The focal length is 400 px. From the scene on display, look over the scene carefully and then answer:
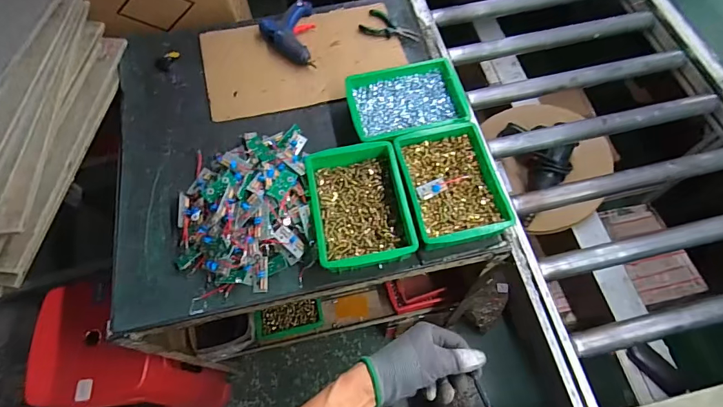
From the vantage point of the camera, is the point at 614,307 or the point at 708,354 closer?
the point at 614,307

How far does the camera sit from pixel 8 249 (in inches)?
29.61

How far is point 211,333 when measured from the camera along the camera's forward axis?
101.3cm

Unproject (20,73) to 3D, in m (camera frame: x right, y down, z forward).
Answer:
(-0.674, -0.256, 0.801)

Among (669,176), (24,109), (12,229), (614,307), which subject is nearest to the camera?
(12,229)

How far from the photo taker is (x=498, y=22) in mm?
1270

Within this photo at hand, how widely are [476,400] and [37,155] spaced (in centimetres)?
132.8

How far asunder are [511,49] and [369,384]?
975mm

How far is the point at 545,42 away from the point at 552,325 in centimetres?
74.5

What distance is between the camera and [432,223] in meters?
0.775

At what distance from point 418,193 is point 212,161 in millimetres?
453

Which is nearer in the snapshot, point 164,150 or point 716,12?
point 164,150

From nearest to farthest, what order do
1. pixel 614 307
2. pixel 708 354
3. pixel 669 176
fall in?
pixel 669 176 → pixel 614 307 → pixel 708 354

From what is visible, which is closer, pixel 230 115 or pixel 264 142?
pixel 264 142

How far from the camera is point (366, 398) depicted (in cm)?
43.3

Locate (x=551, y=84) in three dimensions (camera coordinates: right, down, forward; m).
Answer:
(0.465, -0.290, 0.986)

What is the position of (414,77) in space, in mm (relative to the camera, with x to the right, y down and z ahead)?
(121, -284, 915)

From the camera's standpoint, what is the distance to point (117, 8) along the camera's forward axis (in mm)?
1054

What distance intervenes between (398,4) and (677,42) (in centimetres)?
72.0

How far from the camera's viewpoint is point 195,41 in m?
1.020

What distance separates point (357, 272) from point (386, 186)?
18.6 centimetres

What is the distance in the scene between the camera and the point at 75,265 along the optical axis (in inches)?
58.64

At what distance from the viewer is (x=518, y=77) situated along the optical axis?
4.104 feet
